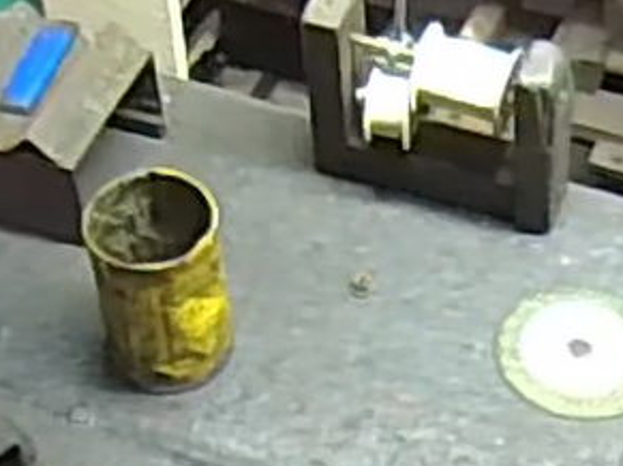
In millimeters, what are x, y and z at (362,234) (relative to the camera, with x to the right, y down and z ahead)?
(34, 1, 944)

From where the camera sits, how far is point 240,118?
100.5cm

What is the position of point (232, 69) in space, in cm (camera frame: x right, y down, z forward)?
(-8.5, -17.6, 157.6)

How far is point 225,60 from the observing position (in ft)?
5.142

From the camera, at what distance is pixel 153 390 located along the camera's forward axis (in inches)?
33.45

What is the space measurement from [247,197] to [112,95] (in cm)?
11.1

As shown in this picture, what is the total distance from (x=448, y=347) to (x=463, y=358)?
0.012m

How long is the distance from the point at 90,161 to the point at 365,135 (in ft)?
0.592

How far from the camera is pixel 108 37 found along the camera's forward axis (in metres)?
0.948

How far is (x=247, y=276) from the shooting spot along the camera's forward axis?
923mm

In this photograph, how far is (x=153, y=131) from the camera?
3.306 ft

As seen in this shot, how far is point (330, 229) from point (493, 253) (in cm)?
10.7

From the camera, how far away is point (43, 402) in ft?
2.826

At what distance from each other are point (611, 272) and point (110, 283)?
0.323 m

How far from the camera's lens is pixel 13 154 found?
2.918ft

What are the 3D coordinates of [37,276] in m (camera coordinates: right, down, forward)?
(-0.173, 0.028, 0.926)

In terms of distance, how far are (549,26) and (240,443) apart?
1.943 ft

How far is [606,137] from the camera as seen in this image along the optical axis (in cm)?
118.6
